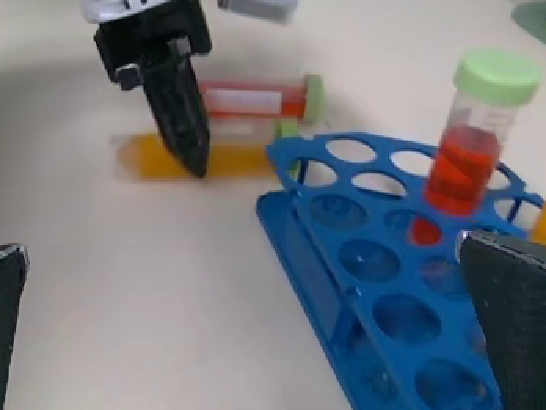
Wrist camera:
- What's the camera depth reading for pixel (374, 242)?
- Approx. 11.6 in
- How distant is pixel (195, 91) from pixel (400, 369)?
- Approx. 7.9 in
- Camera-to-pixel (195, 91) range?
- Approx. 14.2 in
